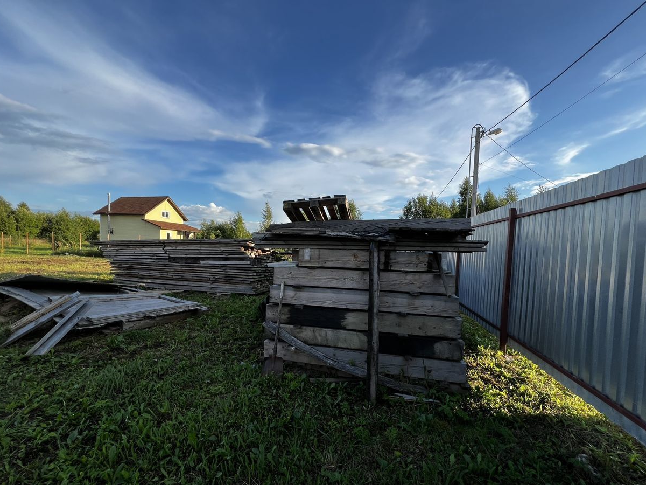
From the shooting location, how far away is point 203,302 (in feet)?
28.2

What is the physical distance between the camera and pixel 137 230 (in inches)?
1169

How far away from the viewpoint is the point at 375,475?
2.26 metres

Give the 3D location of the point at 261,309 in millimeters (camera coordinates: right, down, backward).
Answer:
(-1412, 1528, -6289)

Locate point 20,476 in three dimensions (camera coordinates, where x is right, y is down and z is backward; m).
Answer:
(-2.42, 1.87, -2.19)

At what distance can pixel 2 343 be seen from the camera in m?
4.67

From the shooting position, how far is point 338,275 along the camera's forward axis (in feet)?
12.2

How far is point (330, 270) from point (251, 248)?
6869mm

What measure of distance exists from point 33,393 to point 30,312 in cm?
484

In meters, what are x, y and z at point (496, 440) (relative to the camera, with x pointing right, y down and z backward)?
(1.63, 1.87, -2.62)

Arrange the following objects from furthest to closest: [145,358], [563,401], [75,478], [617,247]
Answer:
[145,358] → [563,401] → [617,247] → [75,478]

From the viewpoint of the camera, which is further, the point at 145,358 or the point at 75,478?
the point at 145,358

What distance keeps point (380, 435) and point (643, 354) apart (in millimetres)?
2440

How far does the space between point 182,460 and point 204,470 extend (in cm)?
25

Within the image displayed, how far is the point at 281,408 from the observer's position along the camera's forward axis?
10.1 ft

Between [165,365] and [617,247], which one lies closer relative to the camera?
[617,247]

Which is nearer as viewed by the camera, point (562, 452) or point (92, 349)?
point (562, 452)

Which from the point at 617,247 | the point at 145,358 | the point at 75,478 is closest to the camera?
the point at 75,478

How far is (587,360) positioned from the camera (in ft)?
10.2

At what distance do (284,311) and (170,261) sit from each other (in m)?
8.89

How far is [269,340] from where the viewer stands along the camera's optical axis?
3921 mm

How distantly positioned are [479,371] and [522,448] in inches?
65.8

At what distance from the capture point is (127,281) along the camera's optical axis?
11545 millimetres
